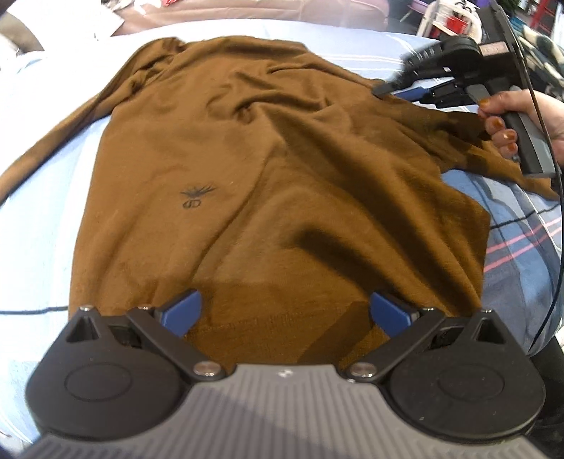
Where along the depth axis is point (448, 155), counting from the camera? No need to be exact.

The estimated depth of point (448, 155) from the camera is 0.21 m.

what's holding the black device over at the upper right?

a person's hand

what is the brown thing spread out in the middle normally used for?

wearing to keep warm

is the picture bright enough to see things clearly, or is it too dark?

bright enough

